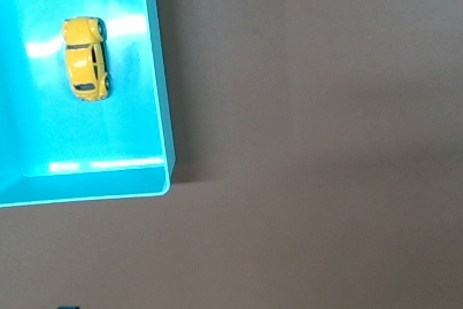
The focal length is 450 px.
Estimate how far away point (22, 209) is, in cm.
64.3
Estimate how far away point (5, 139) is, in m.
0.60
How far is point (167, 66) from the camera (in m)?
0.59
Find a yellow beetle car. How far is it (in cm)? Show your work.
Position in the image: (83, 33)
Edge pixels: (80, 18), (91, 100)
Span in pixels = sqrt((91 - 80)^2 + (100 - 18)^2) = 83 px
Real span ≈ 10.2 cm
Distance from the camera = focal length * real span / span in pixels = 450 * 10.2 / 83 = 55.3 cm
